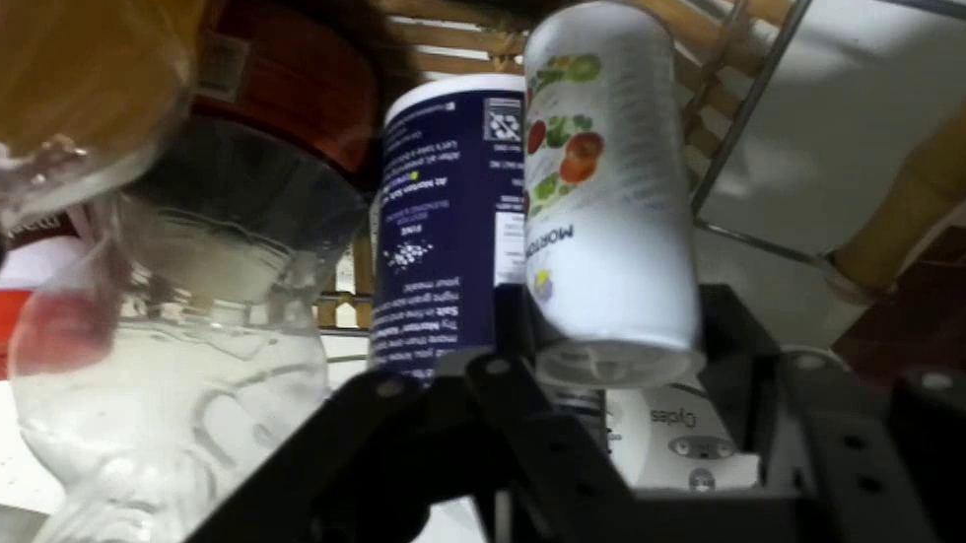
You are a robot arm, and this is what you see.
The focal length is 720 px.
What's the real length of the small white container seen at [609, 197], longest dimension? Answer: Roughly 9.6 centimetres.
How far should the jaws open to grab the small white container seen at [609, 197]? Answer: Roughly 3.7 centimetres.
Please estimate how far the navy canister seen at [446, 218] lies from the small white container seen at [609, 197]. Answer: Roughly 8.6 centimetres.
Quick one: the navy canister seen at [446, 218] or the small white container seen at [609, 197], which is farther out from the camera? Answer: The navy canister.
